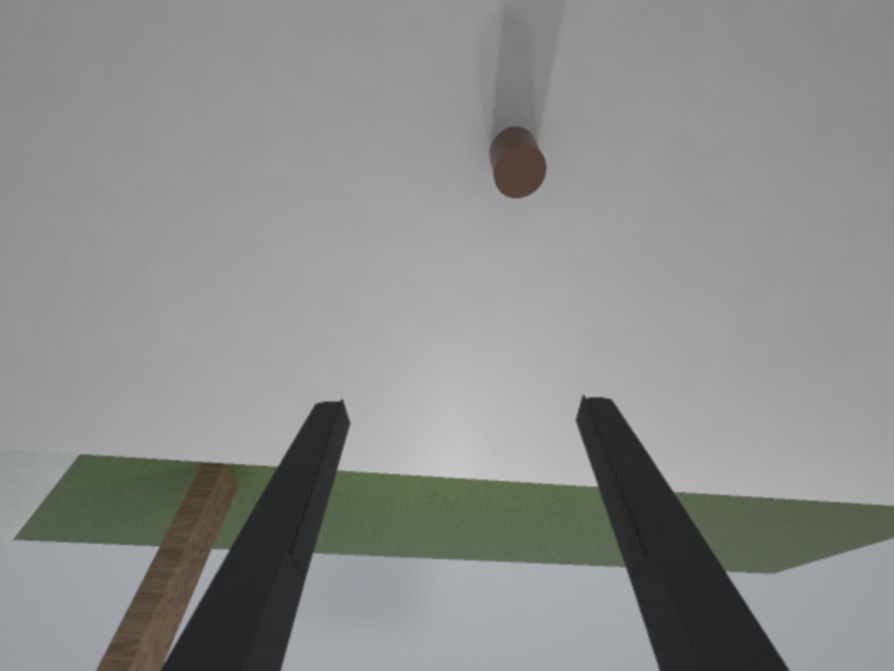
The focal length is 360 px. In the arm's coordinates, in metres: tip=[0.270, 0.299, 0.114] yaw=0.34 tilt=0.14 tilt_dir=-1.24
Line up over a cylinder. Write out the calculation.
Cylinder: pixel (517, 162)
Going straight down, the gripper lands at: (456, 198)
Offset right in the image ~ 0.028 m
Offset up in the image ~ 0.027 m
Image right, in the arm's axes = (cos(yaw), sin(yaw)) = (cos(0.34), sin(0.34)) = (0.943, 0.333)
Image up, in the arm's axes = (-sin(yaw), cos(yaw)) = (-0.333, 0.943)
Move = offset right * image right + offset up * image up = 0.028 * (0.943, 0.333) + 0.027 * (-0.333, 0.943) = (0.017, 0.035) m
Goal = tip + move = (0.270, 0.299) + (0.017, 0.035) = (0.287, 0.334) m
Length of the move = sqrt(0.017**2 + 0.035**2) = 0.039 m
Lined up to begin with (within 0.02 m)? 0.039 >= 0.02, so no
